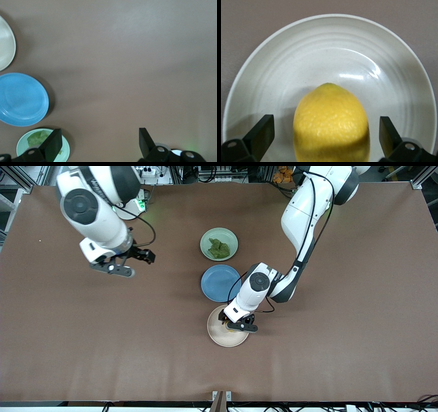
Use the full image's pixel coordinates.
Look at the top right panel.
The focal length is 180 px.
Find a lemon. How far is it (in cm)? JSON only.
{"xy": [331, 124], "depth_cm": 11.9}
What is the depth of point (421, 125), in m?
0.18
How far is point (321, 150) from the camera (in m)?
0.12
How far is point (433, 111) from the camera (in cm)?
17.9
